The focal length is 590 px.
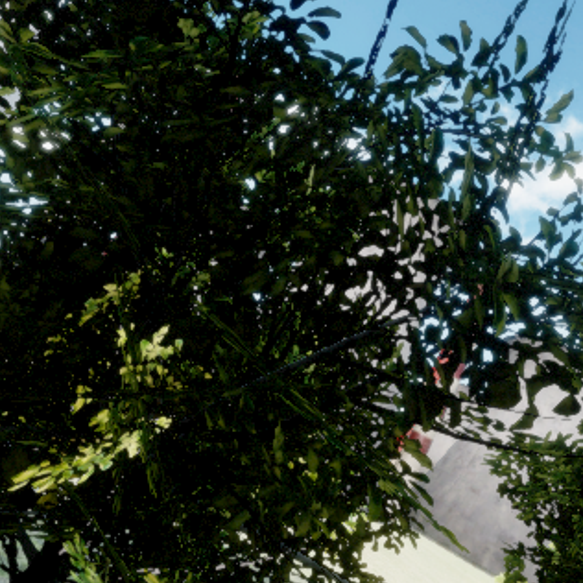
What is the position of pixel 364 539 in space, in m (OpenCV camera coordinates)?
(0.77, 2.54, 6.05)

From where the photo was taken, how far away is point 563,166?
543 centimetres

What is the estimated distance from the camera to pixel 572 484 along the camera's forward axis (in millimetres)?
12196

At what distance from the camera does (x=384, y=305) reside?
3645 millimetres

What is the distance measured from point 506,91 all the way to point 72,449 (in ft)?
15.3

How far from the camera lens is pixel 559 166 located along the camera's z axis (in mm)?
5443

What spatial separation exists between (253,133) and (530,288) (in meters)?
3.19

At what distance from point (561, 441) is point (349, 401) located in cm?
1060

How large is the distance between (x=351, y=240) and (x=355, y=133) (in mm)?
4022

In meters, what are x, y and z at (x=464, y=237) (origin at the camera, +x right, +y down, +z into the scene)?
(0.78, -0.24, 2.59)

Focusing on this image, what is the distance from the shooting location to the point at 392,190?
10.9ft

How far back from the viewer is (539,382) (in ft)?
10.9

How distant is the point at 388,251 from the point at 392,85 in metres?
1.23

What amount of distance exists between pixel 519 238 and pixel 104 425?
12.4 feet

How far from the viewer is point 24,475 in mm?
4647

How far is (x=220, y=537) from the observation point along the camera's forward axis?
16.6ft

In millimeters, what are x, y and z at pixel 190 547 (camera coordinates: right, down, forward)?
(-806, 2104, 4936)

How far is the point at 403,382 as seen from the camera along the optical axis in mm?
3495
